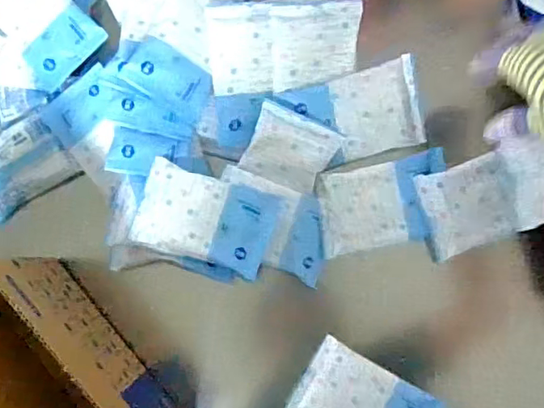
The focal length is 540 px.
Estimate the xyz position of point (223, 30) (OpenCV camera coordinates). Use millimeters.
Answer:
(-53, -171, 566)

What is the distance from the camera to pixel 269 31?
564 millimetres

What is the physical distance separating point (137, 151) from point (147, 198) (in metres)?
0.049

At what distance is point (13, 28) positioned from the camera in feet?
1.951

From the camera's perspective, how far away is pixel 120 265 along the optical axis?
0.578 meters

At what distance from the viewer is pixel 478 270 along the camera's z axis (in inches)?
39.11

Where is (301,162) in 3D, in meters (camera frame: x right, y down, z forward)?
(0.026, -0.039, 0.572)

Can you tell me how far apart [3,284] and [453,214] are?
0.435 meters

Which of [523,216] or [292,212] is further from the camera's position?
[292,212]

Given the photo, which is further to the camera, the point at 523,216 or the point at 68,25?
the point at 68,25

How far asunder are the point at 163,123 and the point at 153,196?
0.079 m

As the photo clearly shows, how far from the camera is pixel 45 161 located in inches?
23.49

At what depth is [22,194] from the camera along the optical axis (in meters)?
0.595

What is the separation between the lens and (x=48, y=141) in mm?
596

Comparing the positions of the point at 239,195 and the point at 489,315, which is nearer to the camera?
the point at 239,195

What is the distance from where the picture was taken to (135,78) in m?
0.550

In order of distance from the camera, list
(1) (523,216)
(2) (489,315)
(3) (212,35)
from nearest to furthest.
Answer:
(1) (523,216) → (3) (212,35) → (2) (489,315)

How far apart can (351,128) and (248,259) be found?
0.555ft

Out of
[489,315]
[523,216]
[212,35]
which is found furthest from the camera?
[489,315]

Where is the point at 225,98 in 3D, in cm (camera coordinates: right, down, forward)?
(-5.2, -10.6, 57.2)

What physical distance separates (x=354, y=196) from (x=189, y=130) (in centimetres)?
18.4

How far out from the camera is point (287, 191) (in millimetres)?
566
